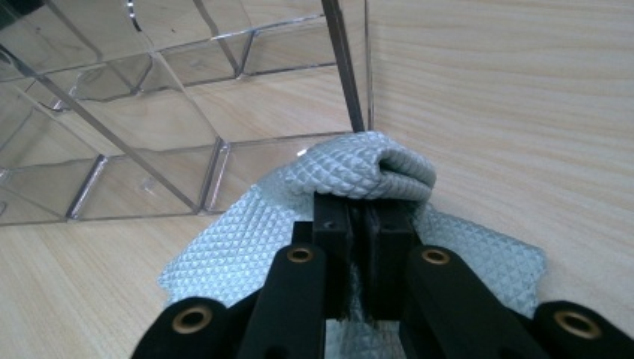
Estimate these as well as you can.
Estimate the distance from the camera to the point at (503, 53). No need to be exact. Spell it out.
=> seventeen centimetres
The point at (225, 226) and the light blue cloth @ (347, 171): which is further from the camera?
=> the point at (225, 226)
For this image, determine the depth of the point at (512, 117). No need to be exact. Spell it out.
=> fourteen centimetres
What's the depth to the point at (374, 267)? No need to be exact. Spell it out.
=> seven centimetres
